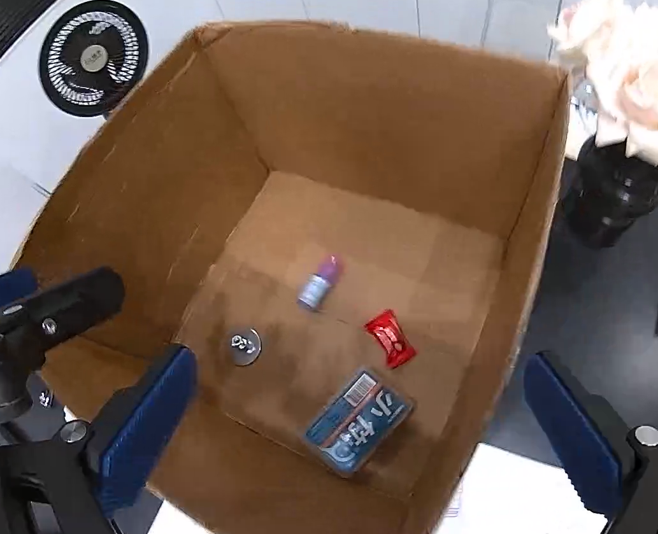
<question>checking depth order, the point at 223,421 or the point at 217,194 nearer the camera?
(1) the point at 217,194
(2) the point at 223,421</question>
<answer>(2) the point at 223,421</answer>
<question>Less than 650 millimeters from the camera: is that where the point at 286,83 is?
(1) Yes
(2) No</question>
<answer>(1) Yes</answer>
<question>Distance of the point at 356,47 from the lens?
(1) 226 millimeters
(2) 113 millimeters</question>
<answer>(1) 226 millimeters</answer>
